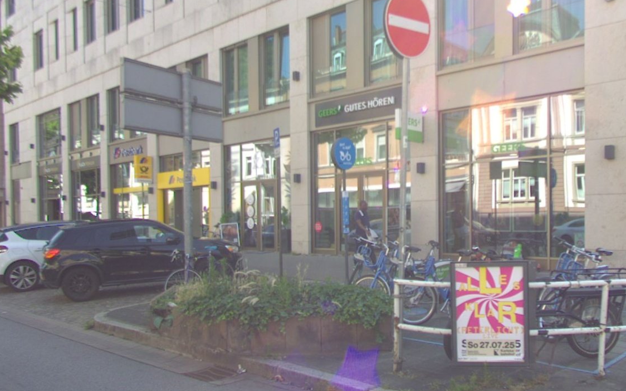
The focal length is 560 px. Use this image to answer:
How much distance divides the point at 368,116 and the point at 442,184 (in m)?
3.21

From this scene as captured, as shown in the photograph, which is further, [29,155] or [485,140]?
[485,140]

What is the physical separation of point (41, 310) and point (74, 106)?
78.5 feet

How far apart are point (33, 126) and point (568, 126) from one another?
3415 cm

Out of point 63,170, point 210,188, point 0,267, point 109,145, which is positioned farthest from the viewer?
point 63,170

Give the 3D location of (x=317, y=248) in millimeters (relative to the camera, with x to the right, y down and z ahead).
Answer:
(164, 1703, 18466)

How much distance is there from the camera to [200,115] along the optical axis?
10.6 m

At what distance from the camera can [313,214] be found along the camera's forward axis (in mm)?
18351

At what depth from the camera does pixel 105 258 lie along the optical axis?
1195cm

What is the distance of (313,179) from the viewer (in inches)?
726

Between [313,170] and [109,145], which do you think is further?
[109,145]

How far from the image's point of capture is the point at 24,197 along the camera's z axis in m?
37.6

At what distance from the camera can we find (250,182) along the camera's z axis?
2075cm

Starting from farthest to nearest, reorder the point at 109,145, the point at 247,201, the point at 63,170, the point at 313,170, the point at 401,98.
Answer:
the point at 63,170, the point at 109,145, the point at 247,201, the point at 313,170, the point at 401,98

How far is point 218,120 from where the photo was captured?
1087cm

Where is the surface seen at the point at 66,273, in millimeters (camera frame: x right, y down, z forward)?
(-4974, 1560, 11664)

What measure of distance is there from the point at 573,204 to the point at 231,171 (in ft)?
79.0

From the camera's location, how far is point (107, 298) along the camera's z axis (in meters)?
12.3

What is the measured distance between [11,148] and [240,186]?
25.8 m

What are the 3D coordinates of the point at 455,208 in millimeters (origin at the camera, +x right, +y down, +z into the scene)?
(4459, 390, 16990)

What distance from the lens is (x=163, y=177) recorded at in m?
25.0

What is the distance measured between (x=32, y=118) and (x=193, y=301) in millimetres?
34106
